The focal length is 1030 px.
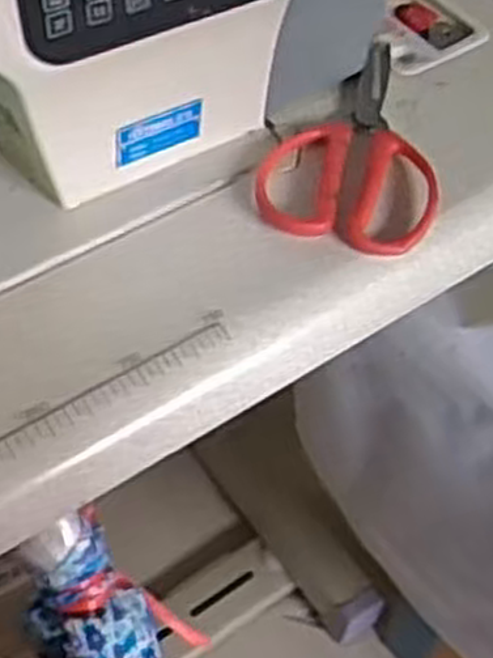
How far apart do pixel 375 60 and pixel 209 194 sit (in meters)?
0.167

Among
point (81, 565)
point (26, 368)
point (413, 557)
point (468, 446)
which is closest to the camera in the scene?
point (26, 368)

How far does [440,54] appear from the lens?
69.2 cm

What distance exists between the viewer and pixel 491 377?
816mm

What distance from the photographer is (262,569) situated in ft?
4.158

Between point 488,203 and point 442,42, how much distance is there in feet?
0.535

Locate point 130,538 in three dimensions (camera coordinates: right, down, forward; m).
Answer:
(-0.138, 0.246, 1.261)

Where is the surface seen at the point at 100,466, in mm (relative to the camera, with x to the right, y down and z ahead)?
(-70, 65, 503)

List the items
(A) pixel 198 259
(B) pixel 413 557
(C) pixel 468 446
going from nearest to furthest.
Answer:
1. (A) pixel 198 259
2. (C) pixel 468 446
3. (B) pixel 413 557

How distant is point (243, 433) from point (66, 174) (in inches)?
28.21

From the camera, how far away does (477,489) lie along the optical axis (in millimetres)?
858

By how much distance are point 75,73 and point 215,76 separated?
0.096m

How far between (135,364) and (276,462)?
2.352ft

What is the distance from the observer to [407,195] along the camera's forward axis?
1.973 feet

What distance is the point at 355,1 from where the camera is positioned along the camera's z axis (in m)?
0.630

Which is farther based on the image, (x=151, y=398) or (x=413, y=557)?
(x=413, y=557)

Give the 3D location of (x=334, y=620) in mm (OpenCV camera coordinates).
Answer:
(100, 328, 1207)

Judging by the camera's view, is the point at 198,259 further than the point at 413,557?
No

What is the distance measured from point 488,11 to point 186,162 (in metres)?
0.287

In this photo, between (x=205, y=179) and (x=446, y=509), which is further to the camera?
(x=446, y=509)

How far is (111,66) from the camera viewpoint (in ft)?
1.711

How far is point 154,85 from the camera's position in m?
0.553

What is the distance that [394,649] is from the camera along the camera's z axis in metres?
1.209
